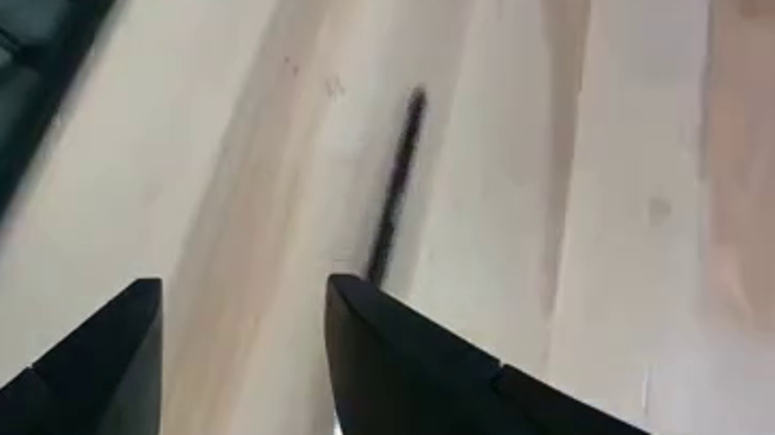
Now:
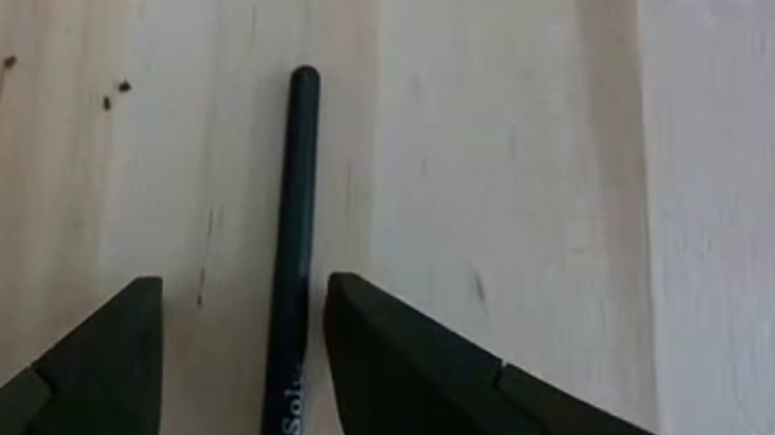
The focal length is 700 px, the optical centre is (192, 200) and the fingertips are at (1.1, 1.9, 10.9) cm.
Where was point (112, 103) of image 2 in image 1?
[332, 93]
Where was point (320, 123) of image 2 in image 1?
[425, 116]
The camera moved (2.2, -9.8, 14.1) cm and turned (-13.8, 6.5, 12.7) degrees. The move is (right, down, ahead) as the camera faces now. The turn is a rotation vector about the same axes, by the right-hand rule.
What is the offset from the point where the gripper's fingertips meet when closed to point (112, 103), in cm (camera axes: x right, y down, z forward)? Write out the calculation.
Same point in image 1: (332, 93)
Lens distortion: small
Without the rotation = (332, 93) rotated by (13.8, -6.5, -12.7) degrees = (211, -107)
Disparity in y = -107 - 103 = -210 px
Pixels from centre = -107 - 200 = -307 px
Depth = (focal length × move down - pixels from centre × move ahead) / disparity = (700 × (-9.8) - (-307) × 14.1) / (-210) = (-6860 - (-4328.7)) / (-210) = -2531.3 / (-210) = 12.1 cm
Right of the camera = (x - centre x) × depth / focal length = (112 - 192) × 12.1 / 700 = -1.4 cm
Down from the camera = (y - centre y) × depth / focal length = (103 - 200) × 12.1 / 700 = -1.7 cm
Offset = (right, down, depth) - fingertips = (-1.4, -1.7, 12.1) - (1.1, 1.9, 10.9) = (-2.5, -3.6, 1.2) cm
If I closed now, would that point be between the fingertips? no
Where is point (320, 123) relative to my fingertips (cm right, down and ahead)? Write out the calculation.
Same point in image 1: (425, 116)
Lens distortion: small
Without the rotation = (425, 116) rotated by (13.8, -6.5, -12.7) degrees = (309, -101)
Disparity in y = -101 - 123 = -224 px
Pixels from centre = -101 - 200 = -301 px
Depth = (focal length × move down - pixels from centre × move ahead) / disparity = (700 × (-9.8) - (-301) × 14.1) / (-224) = (-6860 - (-4244.1)) / (-224) = -2615.9 / (-224) = 11.7 cm
Right of the camera = (x - centre x) × depth / focal length = (320 - 192) × 11.7 / 700 = 2.1 cm
Down from the camera = (y - centre y) × depth / focal length = (123 - 200) × 11.7 / 700 = -1.3 cm
Offset = (right, down, depth) - fingertips = (2.1, -1.3, 11.7) - (1.1, 1.9, 10.9) = (1.0, -3.2, 0.8) cm
If I closed now, would that point be between the fingertips? no
